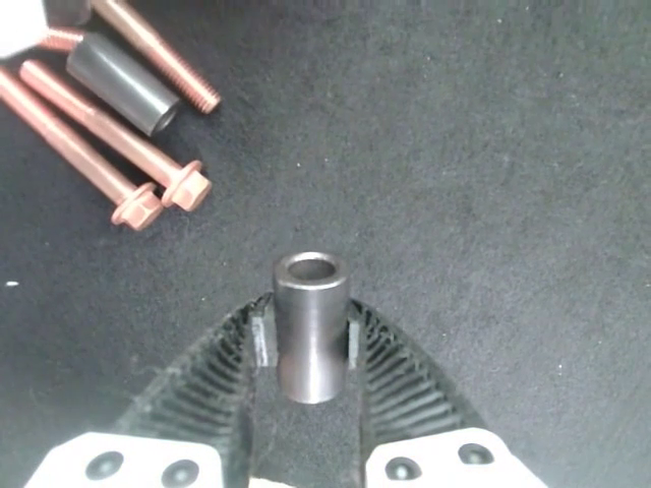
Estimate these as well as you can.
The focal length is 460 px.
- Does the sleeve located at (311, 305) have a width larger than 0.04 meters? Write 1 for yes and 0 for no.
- 0
